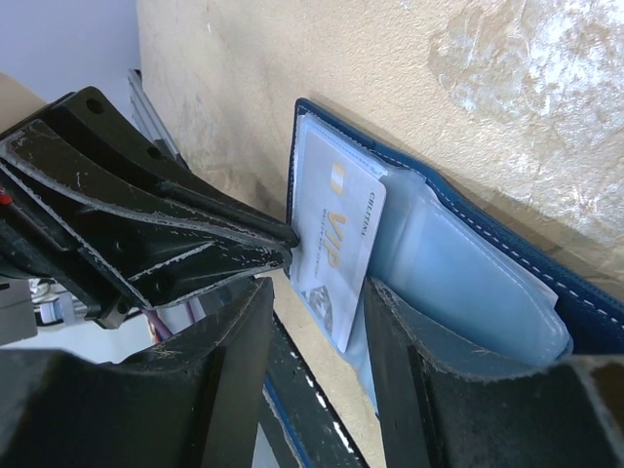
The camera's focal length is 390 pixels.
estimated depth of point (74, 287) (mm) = 181
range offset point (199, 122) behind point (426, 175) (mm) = 211
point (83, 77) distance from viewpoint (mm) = 550
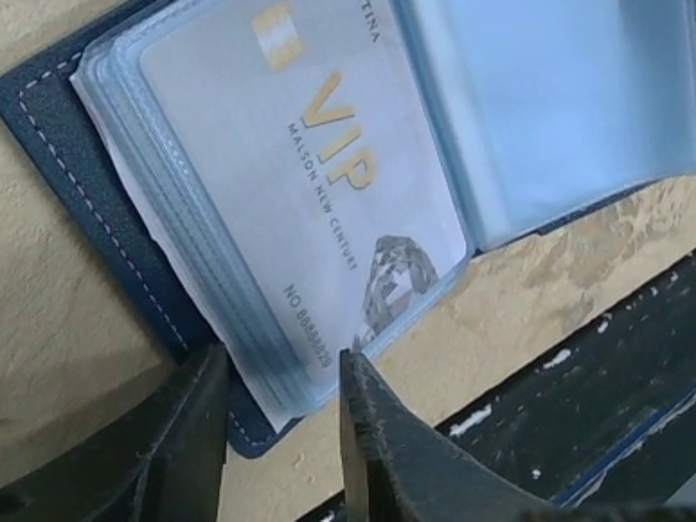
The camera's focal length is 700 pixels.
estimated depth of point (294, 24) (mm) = 131
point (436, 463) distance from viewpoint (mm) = 87
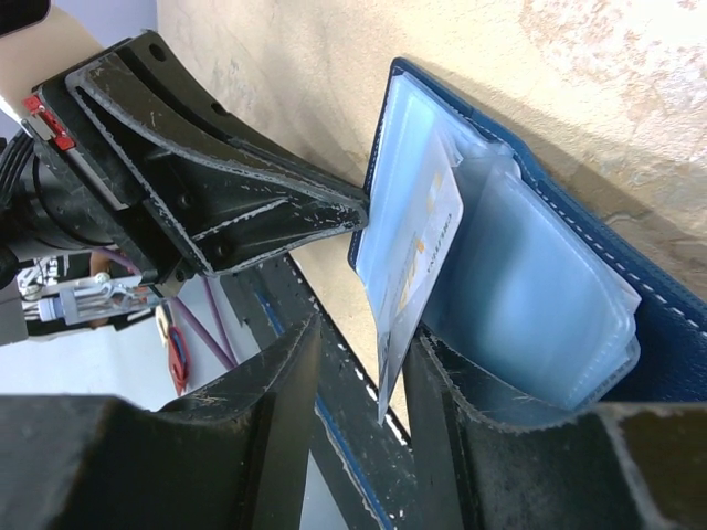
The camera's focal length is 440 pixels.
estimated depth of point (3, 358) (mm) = 2461
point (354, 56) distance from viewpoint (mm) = 196
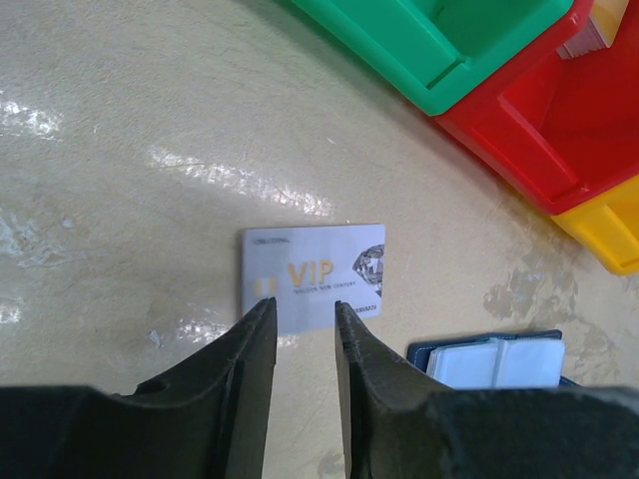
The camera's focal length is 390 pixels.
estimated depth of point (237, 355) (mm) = 90
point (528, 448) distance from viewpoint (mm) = 30
